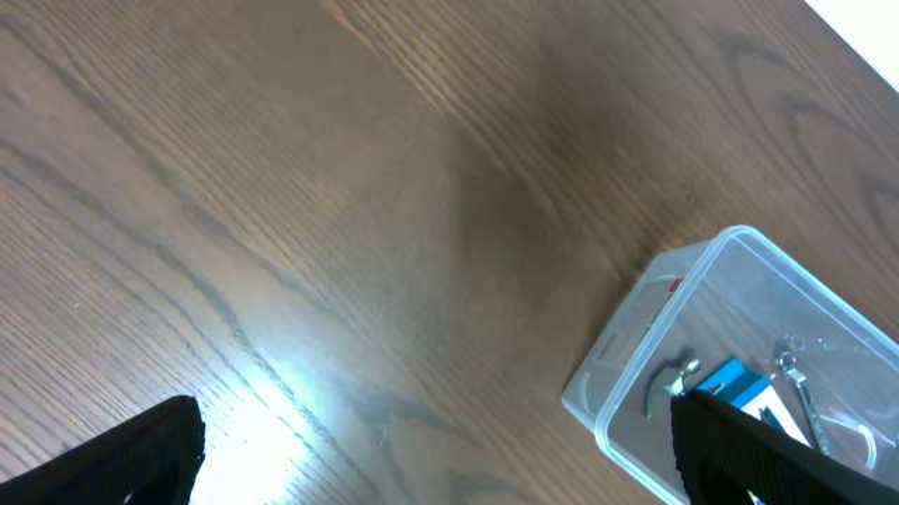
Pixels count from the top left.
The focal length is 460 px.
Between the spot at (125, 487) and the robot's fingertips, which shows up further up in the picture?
The robot's fingertips.
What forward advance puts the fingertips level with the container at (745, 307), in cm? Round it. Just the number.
28
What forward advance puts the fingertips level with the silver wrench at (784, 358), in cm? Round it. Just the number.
26
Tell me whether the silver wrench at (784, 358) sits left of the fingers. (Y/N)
N.
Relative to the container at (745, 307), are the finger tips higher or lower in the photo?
Lower.
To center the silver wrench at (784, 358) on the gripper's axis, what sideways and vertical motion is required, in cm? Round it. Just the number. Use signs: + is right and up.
[30, -20]
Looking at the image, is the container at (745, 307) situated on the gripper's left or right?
right
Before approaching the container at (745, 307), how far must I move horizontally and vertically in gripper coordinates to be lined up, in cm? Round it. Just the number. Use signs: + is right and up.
[27, -15]
